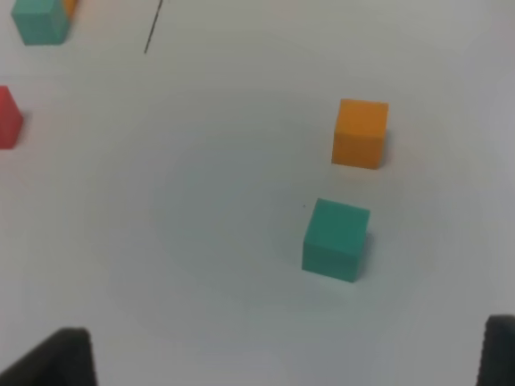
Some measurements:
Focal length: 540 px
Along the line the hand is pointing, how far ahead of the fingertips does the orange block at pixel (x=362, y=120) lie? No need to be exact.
The remaining forward travel before the fingers are even with the orange block at pixel (x=362, y=120) is 34 centimeters.
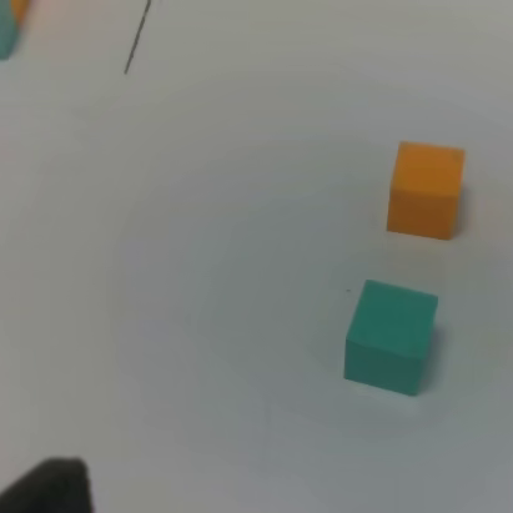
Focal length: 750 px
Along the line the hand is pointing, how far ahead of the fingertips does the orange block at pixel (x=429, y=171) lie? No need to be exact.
The remaining forward travel before the fingers are even with the orange block at pixel (x=429, y=171) is 35 centimeters.
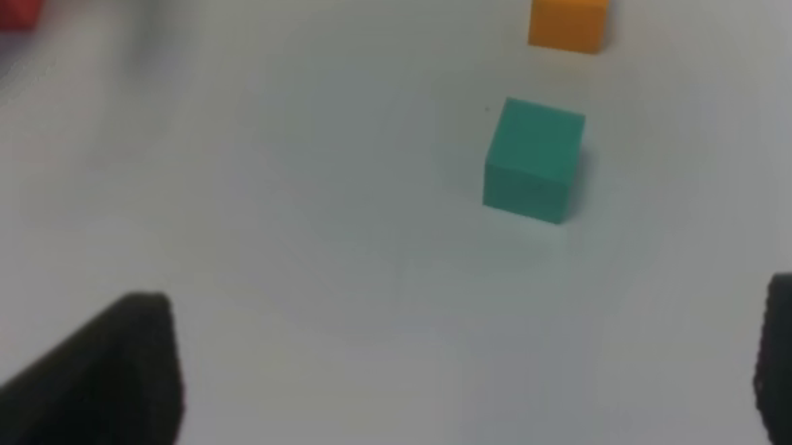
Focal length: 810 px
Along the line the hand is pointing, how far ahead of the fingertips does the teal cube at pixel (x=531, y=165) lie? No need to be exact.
The remaining forward travel before the fingers are even with the teal cube at pixel (x=531, y=165) is 24 centimeters.
